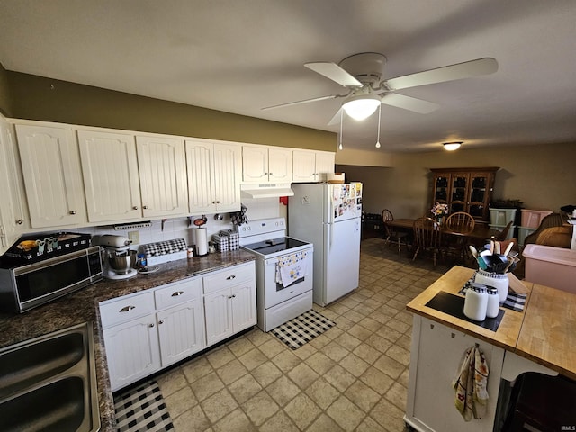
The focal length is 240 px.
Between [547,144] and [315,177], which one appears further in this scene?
[547,144]

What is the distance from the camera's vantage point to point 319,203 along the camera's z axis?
3.15 meters

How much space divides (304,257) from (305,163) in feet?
4.06

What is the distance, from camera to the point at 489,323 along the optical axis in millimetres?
1382

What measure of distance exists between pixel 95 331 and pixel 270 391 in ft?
4.54

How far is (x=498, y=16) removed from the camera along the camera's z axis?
1.04 metres

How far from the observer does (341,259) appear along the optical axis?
3.38m

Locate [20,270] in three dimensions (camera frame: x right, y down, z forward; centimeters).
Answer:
(-161, 33, 147)

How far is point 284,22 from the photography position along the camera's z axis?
3.61ft

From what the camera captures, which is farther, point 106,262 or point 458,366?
point 106,262

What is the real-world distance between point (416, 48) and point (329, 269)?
2.51m

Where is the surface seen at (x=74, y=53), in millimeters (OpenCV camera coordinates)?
(-1204, -915, 1379)

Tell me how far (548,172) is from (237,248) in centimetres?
644

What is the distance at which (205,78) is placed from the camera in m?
1.73

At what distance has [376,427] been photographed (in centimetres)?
173

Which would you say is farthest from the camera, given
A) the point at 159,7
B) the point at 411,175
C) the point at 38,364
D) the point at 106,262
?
the point at 411,175

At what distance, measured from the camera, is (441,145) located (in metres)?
4.99

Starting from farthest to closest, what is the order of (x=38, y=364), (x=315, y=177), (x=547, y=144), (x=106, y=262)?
1. (x=547, y=144)
2. (x=315, y=177)
3. (x=106, y=262)
4. (x=38, y=364)

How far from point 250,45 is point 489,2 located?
104 cm

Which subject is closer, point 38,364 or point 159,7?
point 159,7

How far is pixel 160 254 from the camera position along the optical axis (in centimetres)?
234

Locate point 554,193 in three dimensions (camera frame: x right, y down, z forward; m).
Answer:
(5.43, -0.47, 4.98)

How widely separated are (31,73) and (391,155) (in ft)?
22.9
